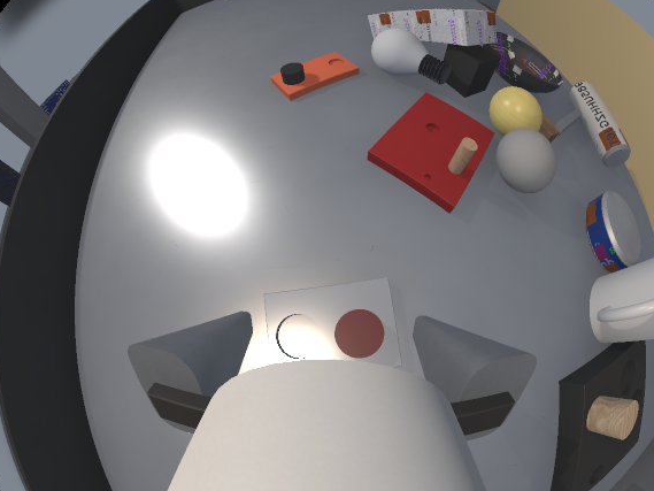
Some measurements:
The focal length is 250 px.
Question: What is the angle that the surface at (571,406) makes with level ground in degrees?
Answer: 90 degrees.

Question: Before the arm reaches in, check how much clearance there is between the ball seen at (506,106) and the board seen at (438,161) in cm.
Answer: 0.6 centimeters.

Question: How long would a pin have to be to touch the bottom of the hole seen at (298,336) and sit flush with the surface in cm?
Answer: 0.7 centimeters.

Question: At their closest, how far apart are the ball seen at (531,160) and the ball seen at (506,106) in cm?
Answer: 0.6 centimeters.

